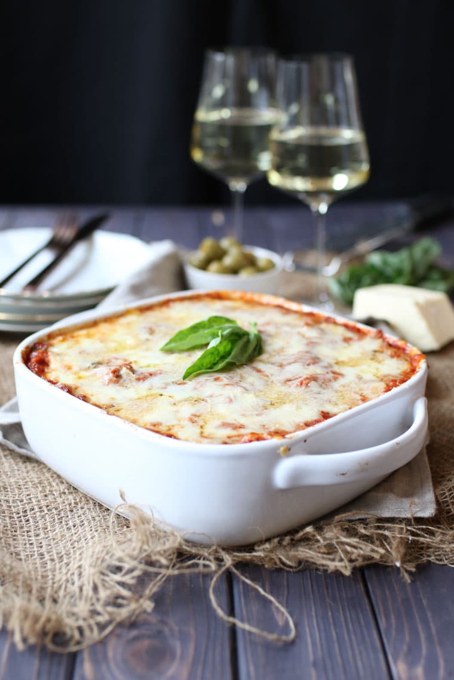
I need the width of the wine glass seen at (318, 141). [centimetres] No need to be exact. 9 cm
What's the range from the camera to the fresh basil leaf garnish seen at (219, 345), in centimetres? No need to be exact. 91 cm
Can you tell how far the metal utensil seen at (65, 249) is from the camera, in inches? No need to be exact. 49 in
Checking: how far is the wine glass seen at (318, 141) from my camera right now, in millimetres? 1182 mm
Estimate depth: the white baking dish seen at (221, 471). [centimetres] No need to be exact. 81 cm
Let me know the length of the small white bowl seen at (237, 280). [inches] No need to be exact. 4 in
